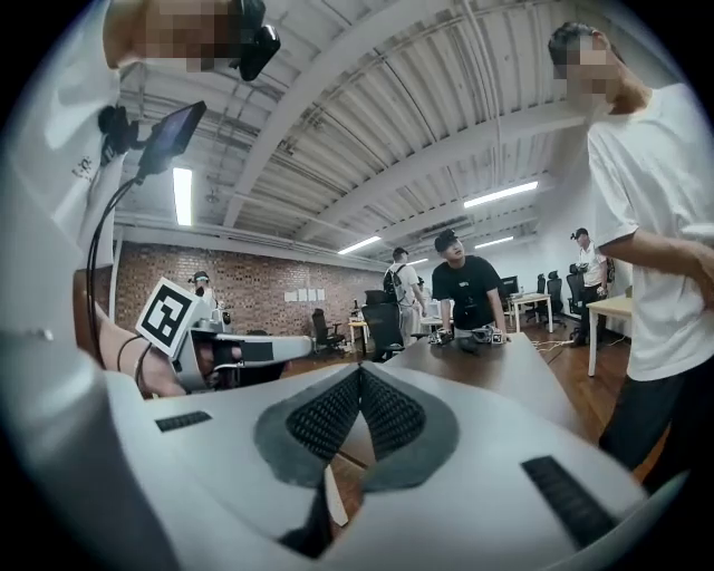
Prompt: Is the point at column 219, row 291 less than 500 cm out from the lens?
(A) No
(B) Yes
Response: B

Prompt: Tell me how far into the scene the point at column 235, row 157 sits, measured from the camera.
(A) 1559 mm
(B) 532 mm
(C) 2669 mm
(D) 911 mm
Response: A

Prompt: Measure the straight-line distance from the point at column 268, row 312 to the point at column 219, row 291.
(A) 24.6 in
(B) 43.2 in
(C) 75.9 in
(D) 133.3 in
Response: B

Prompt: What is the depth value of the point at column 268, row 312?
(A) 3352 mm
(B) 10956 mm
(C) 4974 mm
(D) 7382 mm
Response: A

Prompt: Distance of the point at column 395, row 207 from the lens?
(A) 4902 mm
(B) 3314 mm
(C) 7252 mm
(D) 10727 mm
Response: B

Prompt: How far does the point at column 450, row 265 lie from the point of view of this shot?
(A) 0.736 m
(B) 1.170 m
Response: B

